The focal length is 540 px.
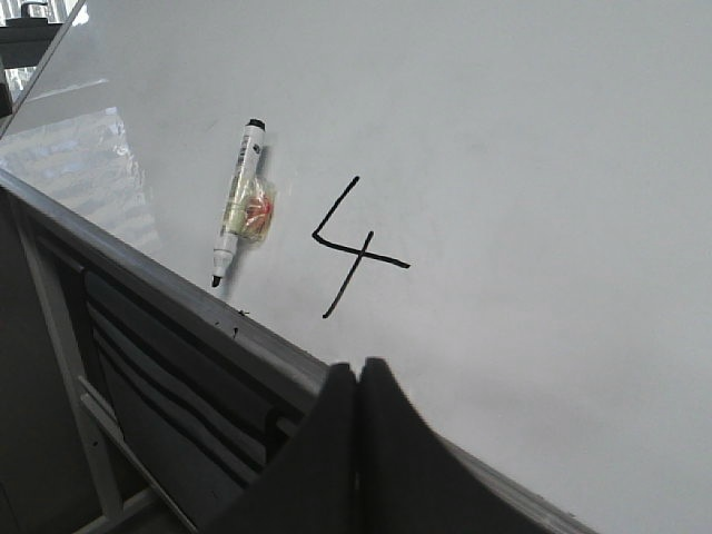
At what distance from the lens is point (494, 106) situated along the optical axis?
1.074 ft

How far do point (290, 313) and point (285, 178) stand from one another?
0.357 ft

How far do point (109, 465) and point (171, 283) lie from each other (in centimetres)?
81.6

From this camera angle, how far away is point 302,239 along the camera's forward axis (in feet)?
1.23

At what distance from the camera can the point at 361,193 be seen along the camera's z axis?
0.36 metres

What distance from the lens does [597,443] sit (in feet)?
0.77

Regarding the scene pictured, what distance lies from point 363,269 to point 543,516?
16.3cm

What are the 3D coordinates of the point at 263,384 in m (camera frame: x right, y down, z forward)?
(-0.068, 0.091, 0.384)

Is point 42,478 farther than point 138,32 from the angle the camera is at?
Yes

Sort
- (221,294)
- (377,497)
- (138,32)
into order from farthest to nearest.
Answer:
(138,32) → (221,294) → (377,497)

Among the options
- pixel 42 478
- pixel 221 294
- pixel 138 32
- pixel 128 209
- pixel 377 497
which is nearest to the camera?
pixel 377 497

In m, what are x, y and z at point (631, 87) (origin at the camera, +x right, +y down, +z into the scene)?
(0.140, -0.087, 0.284)

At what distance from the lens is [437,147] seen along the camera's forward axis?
340 mm

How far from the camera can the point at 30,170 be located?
0.66m

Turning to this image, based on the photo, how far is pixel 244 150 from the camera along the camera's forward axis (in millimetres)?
403

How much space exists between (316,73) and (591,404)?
1.027ft

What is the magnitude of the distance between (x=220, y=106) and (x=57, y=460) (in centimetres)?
86.8

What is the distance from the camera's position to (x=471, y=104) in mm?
338

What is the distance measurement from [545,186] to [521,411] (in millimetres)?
117

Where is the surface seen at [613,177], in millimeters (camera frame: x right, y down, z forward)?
(125, -39, 272)

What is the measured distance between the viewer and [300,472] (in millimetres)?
73

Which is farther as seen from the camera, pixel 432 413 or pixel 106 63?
pixel 106 63

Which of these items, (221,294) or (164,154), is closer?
(221,294)
